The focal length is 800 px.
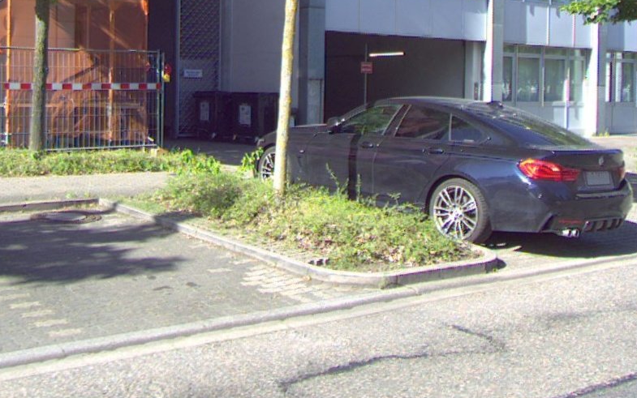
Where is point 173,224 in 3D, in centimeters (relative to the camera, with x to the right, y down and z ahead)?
(-144, 24, 790)

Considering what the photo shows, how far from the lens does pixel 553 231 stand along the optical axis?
894cm

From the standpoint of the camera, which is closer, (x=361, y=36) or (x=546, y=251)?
(x=546, y=251)

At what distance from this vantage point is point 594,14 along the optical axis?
2455cm

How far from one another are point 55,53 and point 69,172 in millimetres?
5440

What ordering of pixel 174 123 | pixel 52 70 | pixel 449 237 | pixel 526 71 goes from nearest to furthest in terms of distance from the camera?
pixel 449 237 < pixel 52 70 < pixel 174 123 < pixel 526 71

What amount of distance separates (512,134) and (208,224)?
119 inches

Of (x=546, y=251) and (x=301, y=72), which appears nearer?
(x=546, y=251)

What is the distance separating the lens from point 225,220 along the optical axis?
7.74m

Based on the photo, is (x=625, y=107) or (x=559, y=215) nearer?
(x=559, y=215)

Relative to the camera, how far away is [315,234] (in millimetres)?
7411

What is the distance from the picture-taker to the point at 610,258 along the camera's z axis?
312 inches

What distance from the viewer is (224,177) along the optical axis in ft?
28.4

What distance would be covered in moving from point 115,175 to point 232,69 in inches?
457

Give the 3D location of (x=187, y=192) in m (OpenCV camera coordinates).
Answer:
(-1.47, -0.06, 8.91)

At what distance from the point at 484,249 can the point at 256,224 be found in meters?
2.06

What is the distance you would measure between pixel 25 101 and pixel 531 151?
9.75m

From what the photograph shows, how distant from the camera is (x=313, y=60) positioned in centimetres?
1994

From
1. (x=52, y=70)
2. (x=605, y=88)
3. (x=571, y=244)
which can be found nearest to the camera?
(x=571, y=244)

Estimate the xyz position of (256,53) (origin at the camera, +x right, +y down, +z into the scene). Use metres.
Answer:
(-1.63, -3.69, 21.05)

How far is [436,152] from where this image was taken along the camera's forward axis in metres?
8.43

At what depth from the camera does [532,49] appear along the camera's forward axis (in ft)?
86.5

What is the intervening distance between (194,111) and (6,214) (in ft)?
43.5
